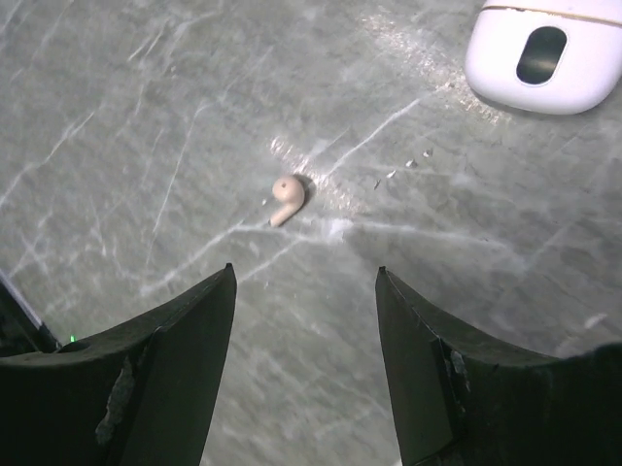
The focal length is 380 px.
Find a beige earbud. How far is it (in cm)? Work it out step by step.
Position in the image: (288, 189)
Opposite edges: (286, 220), (290, 176)
Span in the image = √((290 - 286)² + (220 - 176)²) = 44 px
Actual span ≈ 2.5 cm
Distance from the camera = focal length × actual span / span in the image = 380 × 2.5 / 44 = 21.6 cm
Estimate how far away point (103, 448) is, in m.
0.065
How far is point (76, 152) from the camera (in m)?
0.285
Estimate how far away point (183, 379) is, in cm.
9.3
